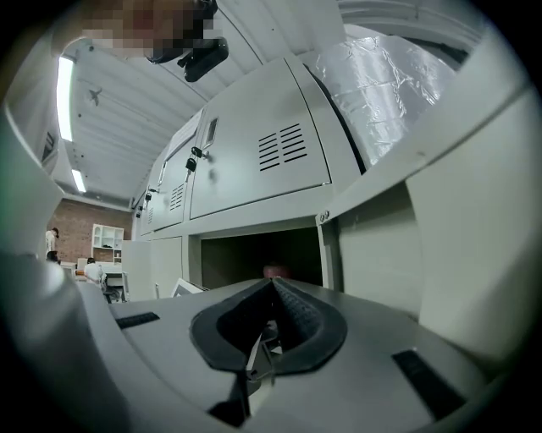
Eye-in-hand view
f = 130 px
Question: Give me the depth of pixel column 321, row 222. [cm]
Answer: Roughly 10.7 centimeters from the viewpoint.

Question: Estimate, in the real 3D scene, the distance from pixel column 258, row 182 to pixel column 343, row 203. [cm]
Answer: Roughly 12.1 centimeters.

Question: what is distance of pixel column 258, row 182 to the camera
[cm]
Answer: The camera is 16.6 centimeters from pixel column 258, row 182.

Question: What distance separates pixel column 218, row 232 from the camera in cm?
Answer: 19.6 centimeters.

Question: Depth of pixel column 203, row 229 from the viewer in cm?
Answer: Estimated at 20.5 centimeters.

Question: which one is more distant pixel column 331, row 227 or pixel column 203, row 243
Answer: pixel column 203, row 243

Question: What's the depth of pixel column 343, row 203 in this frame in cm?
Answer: Approximately 6.6 centimeters.

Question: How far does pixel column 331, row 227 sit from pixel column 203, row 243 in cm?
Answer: Estimated: 24.4 centimeters.

